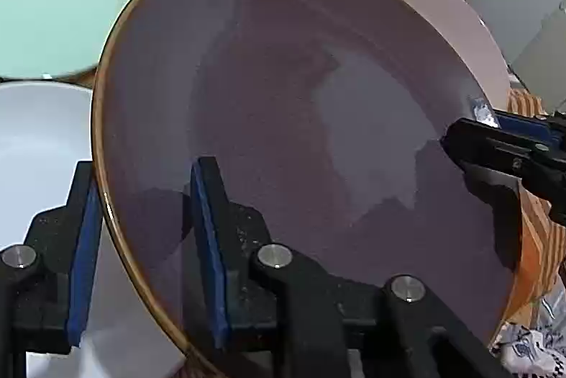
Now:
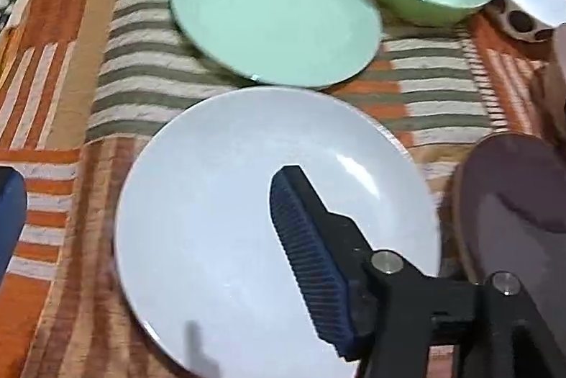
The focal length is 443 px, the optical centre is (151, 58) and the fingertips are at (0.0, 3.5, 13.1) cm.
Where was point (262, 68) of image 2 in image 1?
[8, 63]
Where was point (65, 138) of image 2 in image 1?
out of view
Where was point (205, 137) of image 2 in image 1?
out of view
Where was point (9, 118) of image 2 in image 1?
out of view
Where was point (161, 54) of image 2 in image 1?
out of view
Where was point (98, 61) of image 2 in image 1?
out of view
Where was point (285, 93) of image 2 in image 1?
[25, 89]
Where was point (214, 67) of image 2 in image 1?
out of view
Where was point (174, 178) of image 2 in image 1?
out of view
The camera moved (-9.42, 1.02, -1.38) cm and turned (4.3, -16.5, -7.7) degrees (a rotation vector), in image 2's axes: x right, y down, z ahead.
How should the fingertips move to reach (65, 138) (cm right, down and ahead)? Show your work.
In image 1: out of view, so can't triangulate
Estimated depth ≈ 31.8 cm
Right of the camera ≈ -6.3 cm
Down from the camera ≈ 5.9 cm
Offset = (right, down, depth) - fingertips = (-6.3, 5.9, 31.8) - (0.0, 3.5, 13.1) = (-6.3, 2.4, 18.7) cm
Between the fingers? no
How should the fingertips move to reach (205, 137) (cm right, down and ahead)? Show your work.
In image 1: out of view, so can't triangulate
Estimated depth ≈ 27.2 cm
Right of the camera ≈ 3.3 cm
Down from the camera ≈ 5.0 cm
Offset = (right, down, depth) - fingertips = (3.3, 5.0, 27.2) - (0.0, 3.5, 13.1) = (3.3, 1.5, 14.1) cm
Between the fingers? no
